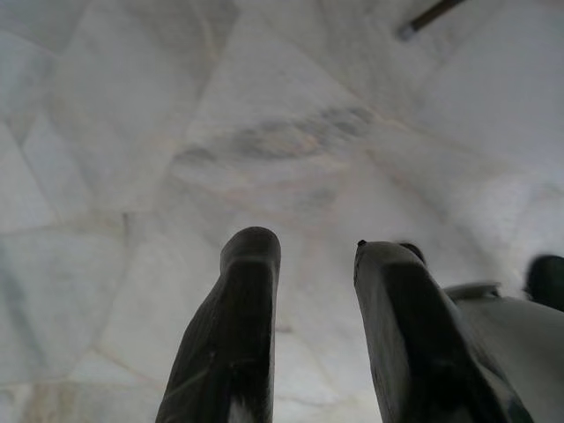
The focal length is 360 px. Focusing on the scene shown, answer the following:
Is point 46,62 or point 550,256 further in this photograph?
point 46,62

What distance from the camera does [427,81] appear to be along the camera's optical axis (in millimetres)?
659

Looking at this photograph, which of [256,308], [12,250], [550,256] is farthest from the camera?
[12,250]

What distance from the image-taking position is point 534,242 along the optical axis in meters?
0.625

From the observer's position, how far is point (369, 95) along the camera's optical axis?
2.199 ft

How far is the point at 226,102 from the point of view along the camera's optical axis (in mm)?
705

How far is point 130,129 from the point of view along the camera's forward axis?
77.6 centimetres

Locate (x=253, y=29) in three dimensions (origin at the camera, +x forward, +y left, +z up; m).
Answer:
(0.701, 0.063, 0.354)

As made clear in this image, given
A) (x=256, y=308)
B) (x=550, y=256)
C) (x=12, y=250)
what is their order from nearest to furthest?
(x=256, y=308), (x=550, y=256), (x=12, y=250)

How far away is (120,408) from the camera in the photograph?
704mm

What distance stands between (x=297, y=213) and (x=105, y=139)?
468 mm

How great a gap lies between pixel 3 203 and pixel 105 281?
0.330 meters

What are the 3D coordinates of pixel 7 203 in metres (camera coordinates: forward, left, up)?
(0.805, 0.628, 0.015)

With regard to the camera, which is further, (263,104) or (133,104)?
(133,104)

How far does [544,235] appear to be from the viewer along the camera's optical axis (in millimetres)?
623

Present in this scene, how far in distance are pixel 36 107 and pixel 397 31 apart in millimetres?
832

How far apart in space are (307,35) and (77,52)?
0.570 metres

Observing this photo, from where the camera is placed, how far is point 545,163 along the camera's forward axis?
0.631 metres

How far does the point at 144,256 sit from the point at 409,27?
67.2cm

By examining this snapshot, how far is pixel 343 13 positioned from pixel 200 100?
0.324 metres

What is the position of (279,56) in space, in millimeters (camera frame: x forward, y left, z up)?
(688, 11, 294)

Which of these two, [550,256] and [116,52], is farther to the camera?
[116,52]

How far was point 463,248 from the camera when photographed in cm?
64.3
